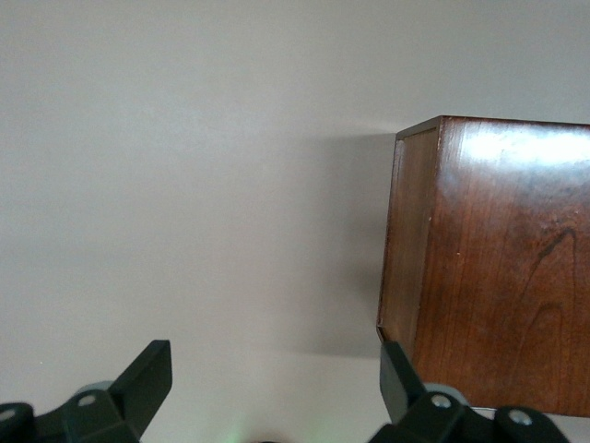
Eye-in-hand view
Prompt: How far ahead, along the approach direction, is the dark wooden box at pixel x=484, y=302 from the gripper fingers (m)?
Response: about 0.246m

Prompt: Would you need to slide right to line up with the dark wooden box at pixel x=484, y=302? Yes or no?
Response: yes

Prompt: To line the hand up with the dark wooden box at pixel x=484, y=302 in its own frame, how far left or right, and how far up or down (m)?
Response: right 0.227m, down 0.049m

